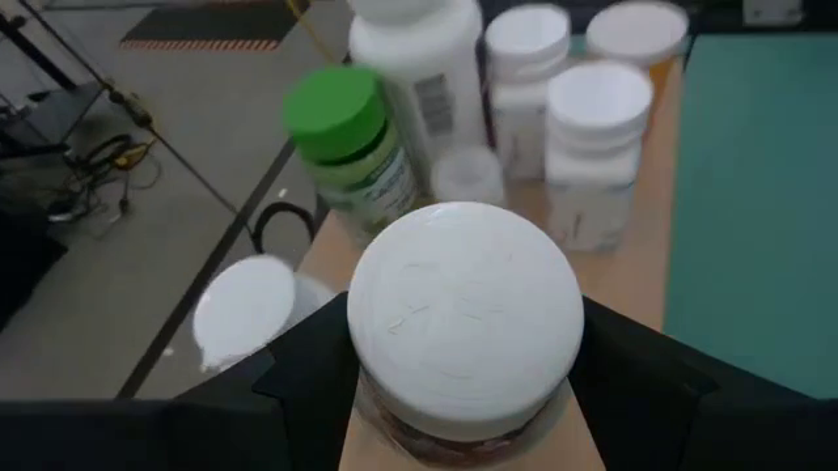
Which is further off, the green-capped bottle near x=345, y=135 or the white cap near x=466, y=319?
the green-capped bottle
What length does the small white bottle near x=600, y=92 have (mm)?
about 89 millimeters
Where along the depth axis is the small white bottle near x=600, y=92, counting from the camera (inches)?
about 6.4 inches
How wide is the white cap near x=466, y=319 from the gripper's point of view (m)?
about 0.046 meters
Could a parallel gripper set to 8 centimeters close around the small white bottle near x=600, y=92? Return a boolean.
true
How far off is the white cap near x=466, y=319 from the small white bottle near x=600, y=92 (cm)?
about 12.4 centimeters
